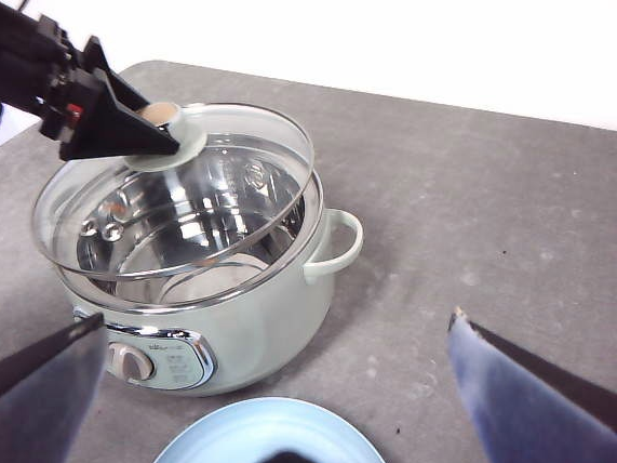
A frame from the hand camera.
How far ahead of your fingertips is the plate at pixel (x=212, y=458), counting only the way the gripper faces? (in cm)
approx. 18.3 cm
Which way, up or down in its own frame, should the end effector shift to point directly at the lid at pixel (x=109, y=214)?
down
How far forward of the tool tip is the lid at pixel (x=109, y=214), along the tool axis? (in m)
approx. 0.324 m
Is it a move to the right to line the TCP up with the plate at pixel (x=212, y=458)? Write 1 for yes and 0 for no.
0
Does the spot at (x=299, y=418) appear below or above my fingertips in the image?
below
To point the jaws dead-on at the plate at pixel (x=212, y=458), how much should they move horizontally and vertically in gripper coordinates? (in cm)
left 5.3 cm, down 23.6 cm
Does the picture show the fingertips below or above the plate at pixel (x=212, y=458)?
above
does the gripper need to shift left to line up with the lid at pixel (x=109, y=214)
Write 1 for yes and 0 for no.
1
